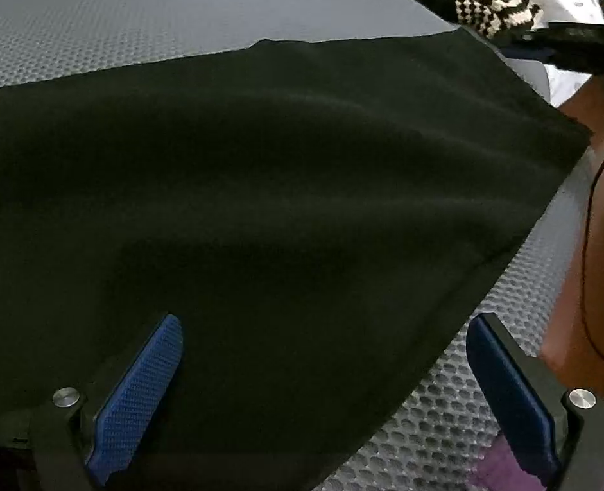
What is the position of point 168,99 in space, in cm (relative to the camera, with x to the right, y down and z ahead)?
(-6.4, -6.8, 17.0)

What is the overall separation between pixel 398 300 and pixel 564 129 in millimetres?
304

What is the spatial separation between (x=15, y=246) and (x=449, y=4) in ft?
2.353

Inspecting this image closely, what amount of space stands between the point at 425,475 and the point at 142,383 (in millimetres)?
100

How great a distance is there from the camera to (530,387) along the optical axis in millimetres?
73

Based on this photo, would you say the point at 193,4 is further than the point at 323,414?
Yes

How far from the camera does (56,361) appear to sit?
102 mm

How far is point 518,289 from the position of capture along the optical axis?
0.179m

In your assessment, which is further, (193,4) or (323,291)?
(193,4)

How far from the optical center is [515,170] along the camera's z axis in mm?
241

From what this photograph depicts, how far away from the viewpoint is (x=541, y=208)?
0.226 metres

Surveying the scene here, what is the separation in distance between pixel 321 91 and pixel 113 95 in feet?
0.373

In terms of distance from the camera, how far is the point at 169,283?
0.130 meters

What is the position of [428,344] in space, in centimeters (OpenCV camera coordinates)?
(4.9, 4.0, 14.7)

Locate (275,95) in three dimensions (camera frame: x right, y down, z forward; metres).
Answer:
(-0.014, -0.075, 0.189)

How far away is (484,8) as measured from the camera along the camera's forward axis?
540mm

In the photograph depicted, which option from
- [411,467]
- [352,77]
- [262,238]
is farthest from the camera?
[352,77]

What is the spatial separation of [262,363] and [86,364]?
5.7 cm

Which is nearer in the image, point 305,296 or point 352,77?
point 305,296

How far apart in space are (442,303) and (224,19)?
24.3 cm

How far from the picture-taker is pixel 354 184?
181 millimetres

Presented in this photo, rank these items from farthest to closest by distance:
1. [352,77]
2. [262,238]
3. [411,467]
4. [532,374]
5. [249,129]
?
[352,77] → [249,129] → [262,238] → [411,467] → [532,374]

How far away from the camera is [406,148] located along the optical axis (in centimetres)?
20.7
